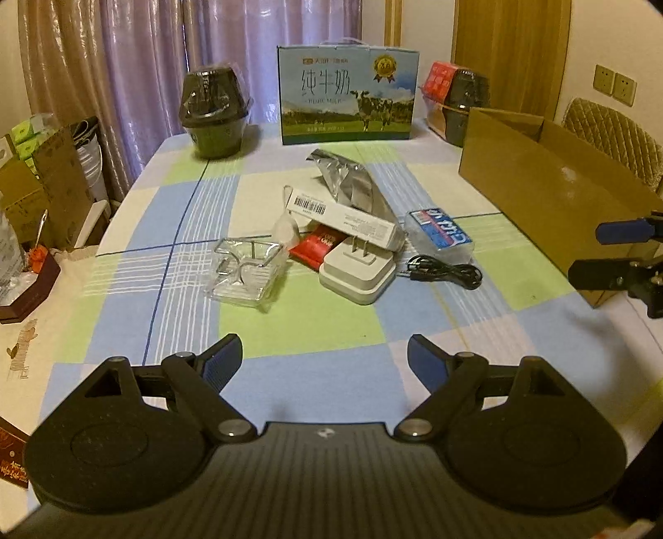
The white plug adapter is how far from the camera, in centimetres? Number only.
=> 28.9
Tell me how far it is between the point at (240, 428) and the red packet @ (317, 245). [centimetres] Number only.
=> 28.2
Okay, the point at (315, 305) versus the point at (435, 37): which one's closer to the camera?
=> point at (315, 305)
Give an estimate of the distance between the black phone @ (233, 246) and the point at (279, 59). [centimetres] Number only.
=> not visible
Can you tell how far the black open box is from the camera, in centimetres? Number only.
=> not in view
I'm wondering how far the point at (391, 230) is from the silver foil pouch @ (352, 183). [centimetres] Number only.
=> 9.1
